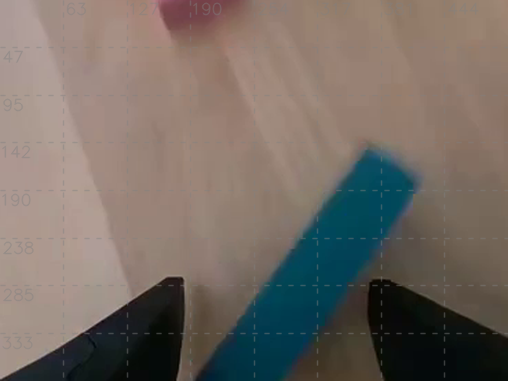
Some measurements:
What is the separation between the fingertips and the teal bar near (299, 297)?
Around 1.6 cm.
